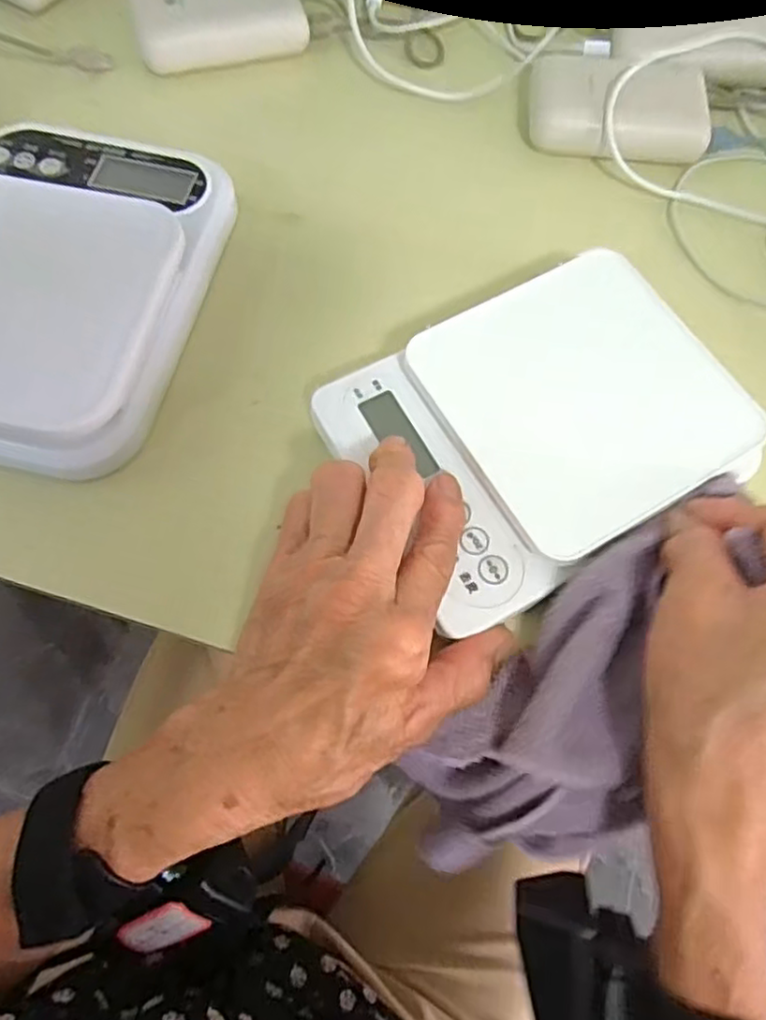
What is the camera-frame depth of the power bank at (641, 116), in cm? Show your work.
Edges: (524, 102), (710, 118)
Physical size across the line of sight: about 11.1 cm
Apparent size = sqrt((710 - 524)^2 + (118 - 102)^2) = 187 px
Focal length: about 660 px
Depth = focal length * physical size / apparent size = 660 * 11.1 / 187 = 39.2 cm
